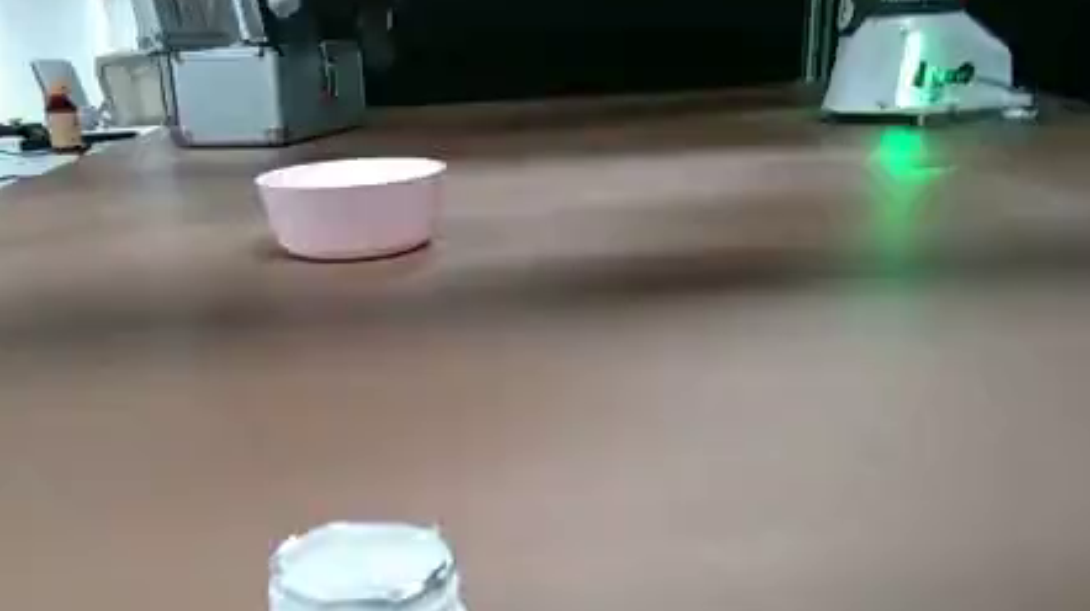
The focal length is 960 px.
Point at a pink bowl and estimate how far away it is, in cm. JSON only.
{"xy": [336, 210], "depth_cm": 56.4}
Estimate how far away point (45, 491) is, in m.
0.30
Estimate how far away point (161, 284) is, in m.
0.55
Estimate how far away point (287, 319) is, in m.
0.47
